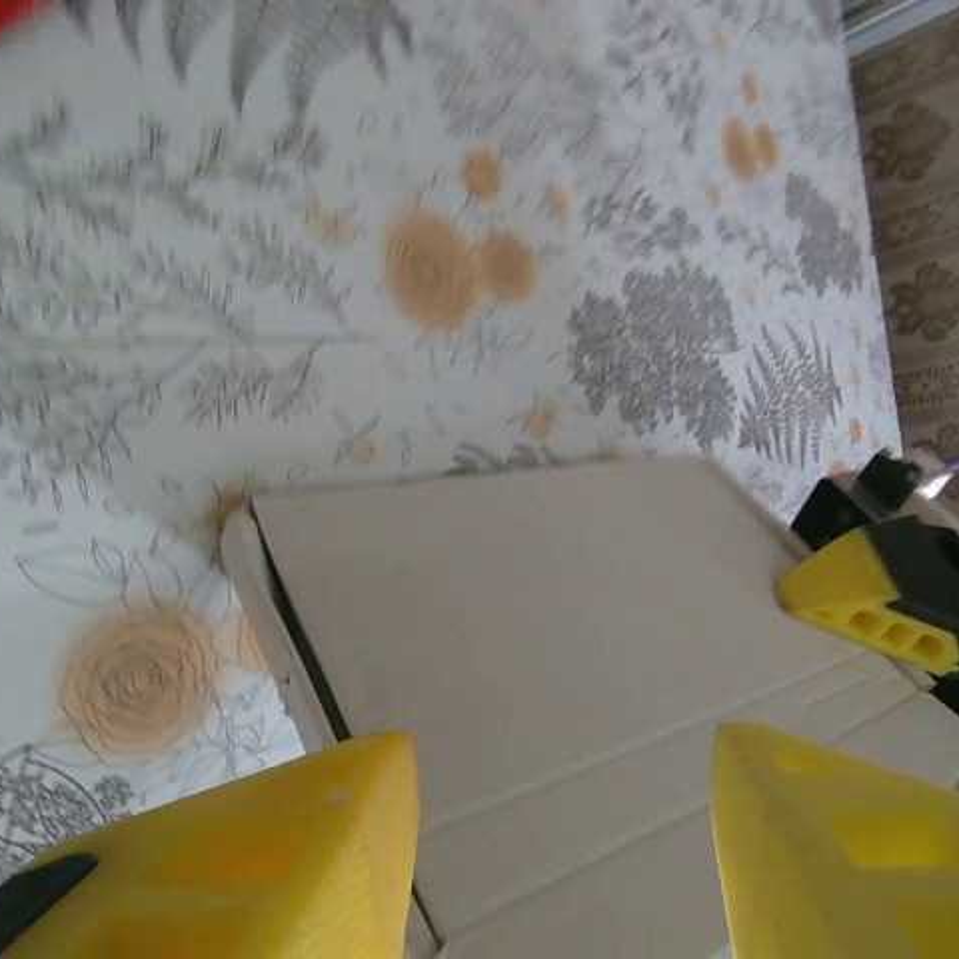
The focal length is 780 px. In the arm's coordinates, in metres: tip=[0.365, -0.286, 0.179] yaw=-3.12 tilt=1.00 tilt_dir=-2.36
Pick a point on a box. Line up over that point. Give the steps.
Box: at (560, 628)
Spot straight below the gripper: (101, 689)
Offset right in the image ≈ 0.098 m
Offset up in the image ≈ 0.015 m
Image right, in the arm's axes = (cos(yaw), sin(yaw)) = (cos(-3.12), sin(-3.12)) = (-1.000, -0.022)
Image up, in the arm's axes = (-sin(yaw), cos(yaw)) = (0.022, -1.000)
Move = offset right * image right + offset up * image up = 0.098 * (-1.000, -0.022) + 0.015 * (0.022, -1.000) = (-0.098, -0.017) m
Target = tip + move = (0.365, -0.286) + (-0.098, -0.017) = (0.267, -0.303) m
Distance to move = sqrt((-0.098)^2 + (-0.017)^2) = 0.099 m
Lined up before the move (within 0.02 m)? 0.099 >= 0.02, so no
